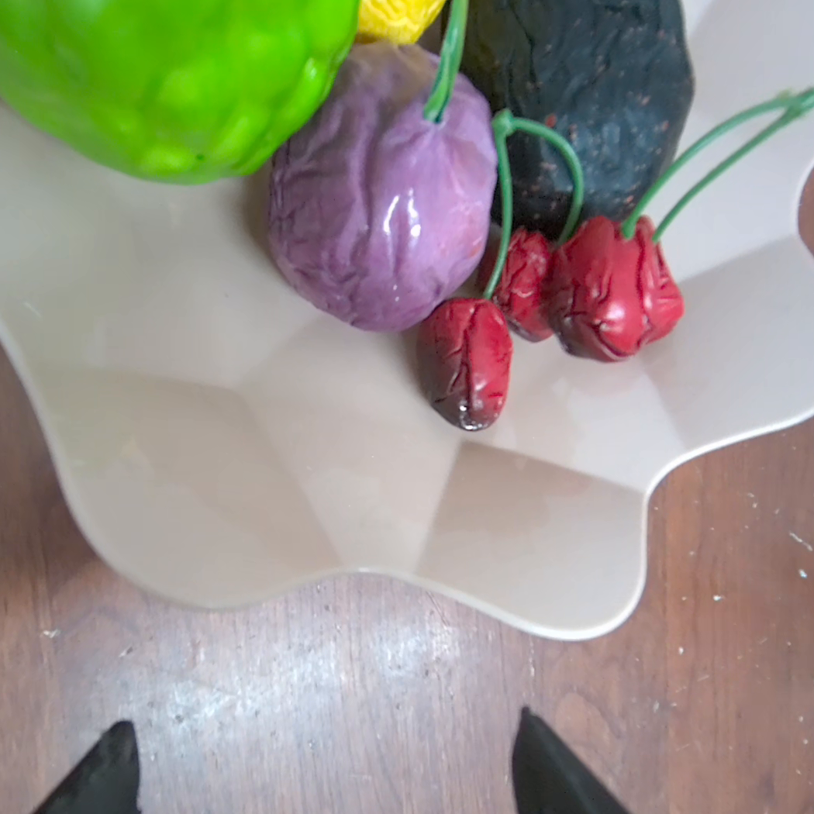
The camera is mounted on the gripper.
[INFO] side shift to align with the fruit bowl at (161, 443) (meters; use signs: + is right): -0.03
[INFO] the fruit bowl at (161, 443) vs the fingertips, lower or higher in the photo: higher
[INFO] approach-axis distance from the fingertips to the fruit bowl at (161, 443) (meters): 0.03
